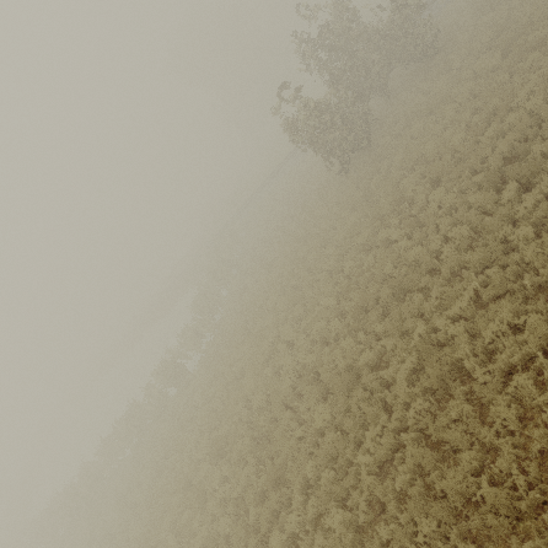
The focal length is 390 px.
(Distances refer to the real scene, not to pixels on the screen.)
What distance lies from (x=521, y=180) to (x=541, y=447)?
731cm

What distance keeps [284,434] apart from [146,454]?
12.3 meters

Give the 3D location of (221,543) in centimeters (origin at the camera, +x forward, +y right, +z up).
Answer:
(1157, -159, -828)

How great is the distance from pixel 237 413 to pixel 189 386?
6.60 m

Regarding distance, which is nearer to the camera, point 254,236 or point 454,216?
point 454,216

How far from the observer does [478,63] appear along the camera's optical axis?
16.6 meters

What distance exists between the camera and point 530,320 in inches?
291

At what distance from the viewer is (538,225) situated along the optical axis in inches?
366

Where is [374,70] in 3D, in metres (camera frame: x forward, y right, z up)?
(22.29, 5.59, 11.12)

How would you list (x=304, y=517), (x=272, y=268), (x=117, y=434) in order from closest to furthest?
(x=304, y=517) → (x=272, y=268) → (x=117, y=434)

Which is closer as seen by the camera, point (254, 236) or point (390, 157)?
point (390, 157)

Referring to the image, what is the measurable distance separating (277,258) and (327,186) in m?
5.42

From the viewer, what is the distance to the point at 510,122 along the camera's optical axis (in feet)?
40.6

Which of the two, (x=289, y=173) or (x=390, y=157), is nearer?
(x=390, y=157)

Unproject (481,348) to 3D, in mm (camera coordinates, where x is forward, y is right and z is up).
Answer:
(8230, 4542, -1638)

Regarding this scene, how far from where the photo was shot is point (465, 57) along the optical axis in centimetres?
1889

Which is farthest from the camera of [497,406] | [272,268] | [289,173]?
[289,173]

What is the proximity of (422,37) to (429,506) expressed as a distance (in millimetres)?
24328

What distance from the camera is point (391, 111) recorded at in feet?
73.5
